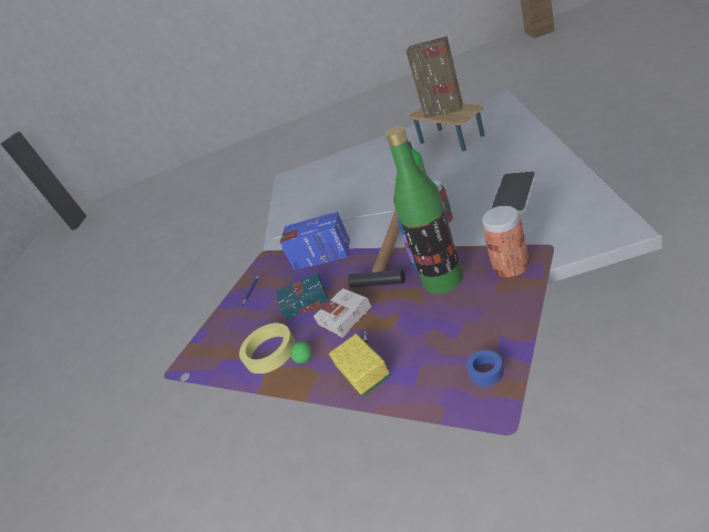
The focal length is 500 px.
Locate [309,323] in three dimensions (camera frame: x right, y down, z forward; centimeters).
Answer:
(-8.6, 10.9, 95.8)

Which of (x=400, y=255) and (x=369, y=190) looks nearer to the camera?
(x=400, y=255)

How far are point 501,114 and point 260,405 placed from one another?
1197mm

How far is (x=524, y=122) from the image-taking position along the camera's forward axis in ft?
4.210

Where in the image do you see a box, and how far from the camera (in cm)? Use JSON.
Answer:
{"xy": [301, 296], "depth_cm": 98.3}

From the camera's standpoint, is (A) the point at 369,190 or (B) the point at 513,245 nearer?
(B) the point at 513,245

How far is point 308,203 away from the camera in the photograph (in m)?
1.354

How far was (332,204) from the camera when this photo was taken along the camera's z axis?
130.0 cm

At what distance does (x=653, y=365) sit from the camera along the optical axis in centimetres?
132.7

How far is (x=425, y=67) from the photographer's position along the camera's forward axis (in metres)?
1.227

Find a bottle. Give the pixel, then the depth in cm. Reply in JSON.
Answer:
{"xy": [423, 218], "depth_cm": 80.0}

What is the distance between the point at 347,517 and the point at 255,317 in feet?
2.083

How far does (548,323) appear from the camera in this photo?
155.7cm

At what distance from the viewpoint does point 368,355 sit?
78.3 centimetres

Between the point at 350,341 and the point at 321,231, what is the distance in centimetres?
30.9

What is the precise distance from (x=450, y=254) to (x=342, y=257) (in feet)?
0.982

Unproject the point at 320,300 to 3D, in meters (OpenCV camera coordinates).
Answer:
(-0.067, 0.069, 0.987)

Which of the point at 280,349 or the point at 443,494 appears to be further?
the point at 443,494

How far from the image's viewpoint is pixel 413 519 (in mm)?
1237
